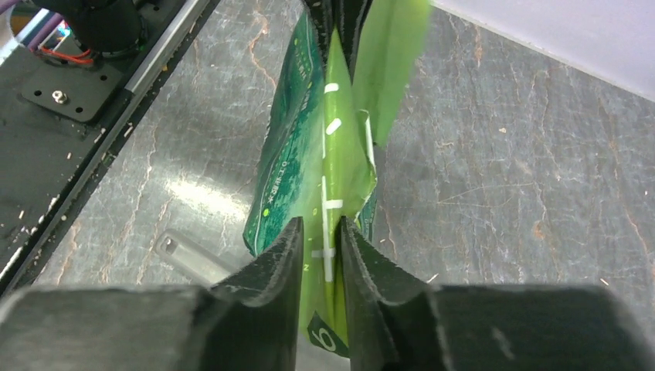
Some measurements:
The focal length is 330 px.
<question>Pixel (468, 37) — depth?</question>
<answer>17.6 in.</answer>
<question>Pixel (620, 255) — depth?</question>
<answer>14.9 in.</answer>
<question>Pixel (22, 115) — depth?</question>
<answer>12.1 in.</answer>
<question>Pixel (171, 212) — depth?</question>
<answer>12.2 in.</answer>
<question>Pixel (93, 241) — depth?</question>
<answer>11.4 in.</answer>
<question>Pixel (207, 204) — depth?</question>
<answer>12.5 in.</answer>
